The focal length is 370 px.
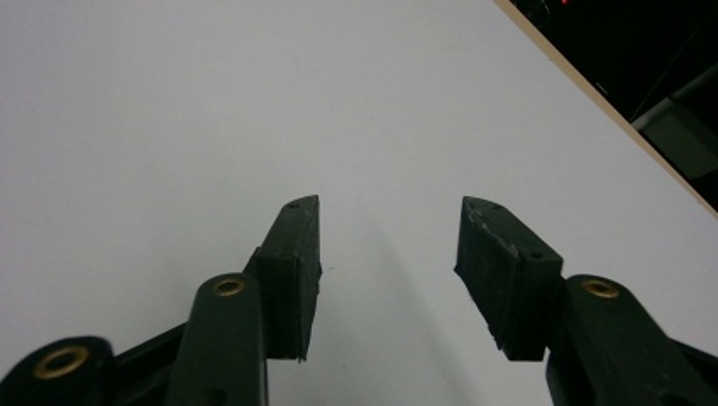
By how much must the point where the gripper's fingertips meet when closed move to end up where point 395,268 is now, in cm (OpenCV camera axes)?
(1.0, 2.6, 7.0)

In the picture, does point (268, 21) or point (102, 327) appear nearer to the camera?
point (102, 327)

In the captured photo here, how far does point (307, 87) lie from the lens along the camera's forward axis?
0.759 ft

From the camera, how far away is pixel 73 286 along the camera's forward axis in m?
0.128

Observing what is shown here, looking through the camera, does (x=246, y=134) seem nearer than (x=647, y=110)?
Yes

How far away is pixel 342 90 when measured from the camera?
24.3cm

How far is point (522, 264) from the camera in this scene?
73 millimetres

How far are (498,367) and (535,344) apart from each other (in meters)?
0.112

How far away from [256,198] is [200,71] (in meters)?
0.088

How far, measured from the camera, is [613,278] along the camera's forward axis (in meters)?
0.241

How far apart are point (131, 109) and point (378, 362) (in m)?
0.164

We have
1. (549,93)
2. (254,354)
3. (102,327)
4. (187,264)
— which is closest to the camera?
(254,354)

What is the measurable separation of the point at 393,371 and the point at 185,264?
96mm

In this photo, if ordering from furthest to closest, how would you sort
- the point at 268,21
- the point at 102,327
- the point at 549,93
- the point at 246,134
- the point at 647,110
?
the point at 647,110
the point at 549,93
the point at 268,21
the point at 246,134
the point at 102,327

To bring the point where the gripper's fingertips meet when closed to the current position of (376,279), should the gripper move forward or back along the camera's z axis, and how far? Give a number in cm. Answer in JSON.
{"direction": "forward", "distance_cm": 6.2}

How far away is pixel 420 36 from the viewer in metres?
0.324

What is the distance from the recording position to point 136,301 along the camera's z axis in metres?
0.133

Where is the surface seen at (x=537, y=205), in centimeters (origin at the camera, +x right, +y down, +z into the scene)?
(12.4, 0.2, 25.3)

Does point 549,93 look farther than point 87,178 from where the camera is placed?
Yes

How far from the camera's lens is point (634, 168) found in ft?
1.106

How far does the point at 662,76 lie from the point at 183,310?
5.936ft

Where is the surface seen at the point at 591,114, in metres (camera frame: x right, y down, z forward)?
(0.235, -0.089, 0.368)

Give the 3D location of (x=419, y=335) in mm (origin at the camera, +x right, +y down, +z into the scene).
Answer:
(28, 61, 167)

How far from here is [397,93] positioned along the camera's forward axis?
0.865ft

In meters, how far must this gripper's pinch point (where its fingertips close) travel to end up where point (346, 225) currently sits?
0.074

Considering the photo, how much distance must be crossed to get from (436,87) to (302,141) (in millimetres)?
136

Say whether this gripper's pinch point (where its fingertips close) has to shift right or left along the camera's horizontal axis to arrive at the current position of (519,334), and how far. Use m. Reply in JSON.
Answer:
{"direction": "right", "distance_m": 0.025}
